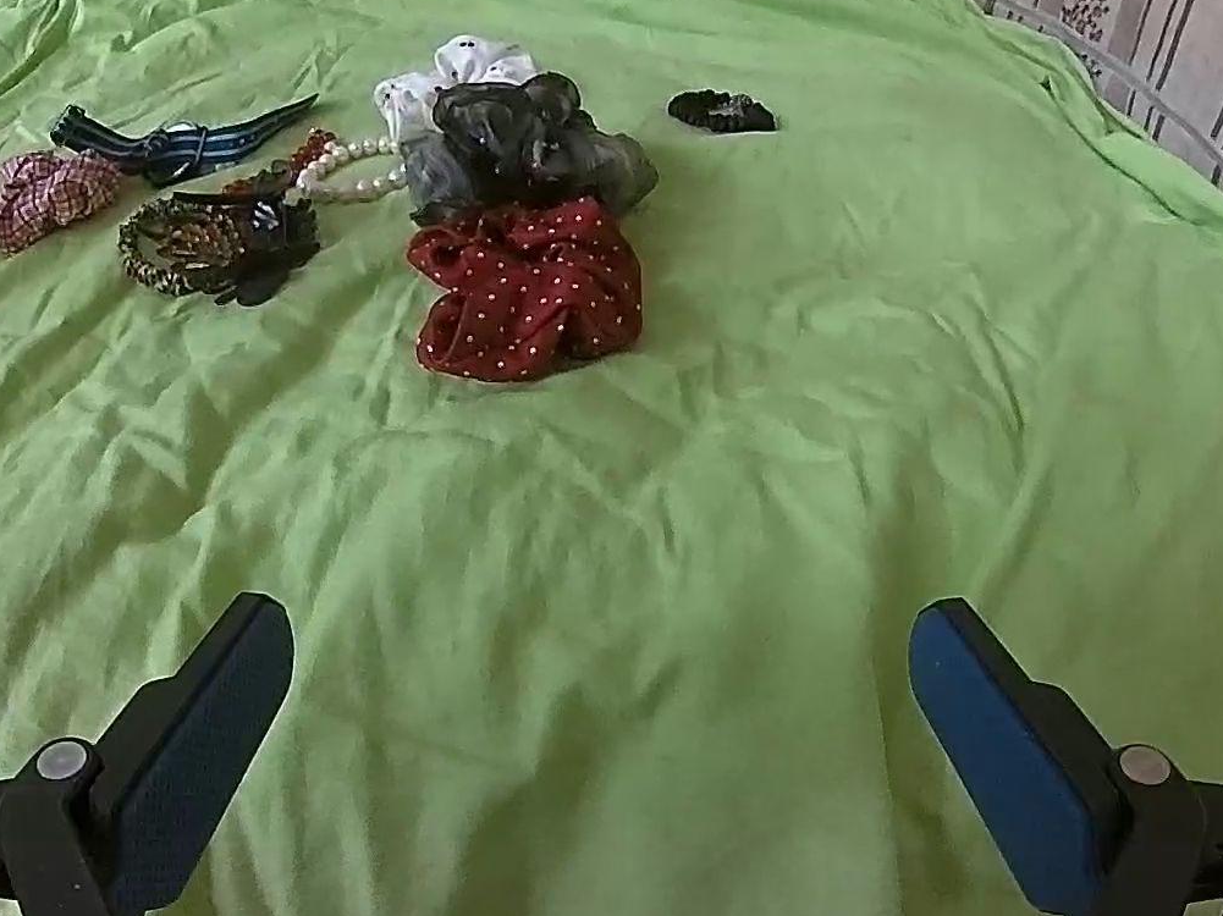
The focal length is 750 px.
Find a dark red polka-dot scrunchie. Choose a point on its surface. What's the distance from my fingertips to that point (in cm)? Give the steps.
Where the fingertips would meet: pixel (607, 591), depth: about 12.9 cm
Dark red polka-dot scrunchie: pixel (541, 288), depth: about 23.5 cm
Ahead = object depth - fingertip depth = 23.5 - 12.9 = 10.6 cm
Right of the fingertips: about -2.0 cm
Down from the fingertips: about -6.7 cm
Total distance = sqrt(ahead^2 + right^2 + down^2) = sqrt(10.6^2 + (-2.0)^2 + (-6.7)^2) = 12.7 cm
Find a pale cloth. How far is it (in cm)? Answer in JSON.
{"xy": [406, 95], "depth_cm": 34.9}
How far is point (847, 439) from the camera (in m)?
0.209
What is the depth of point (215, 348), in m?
0.250
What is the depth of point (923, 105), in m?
0.383
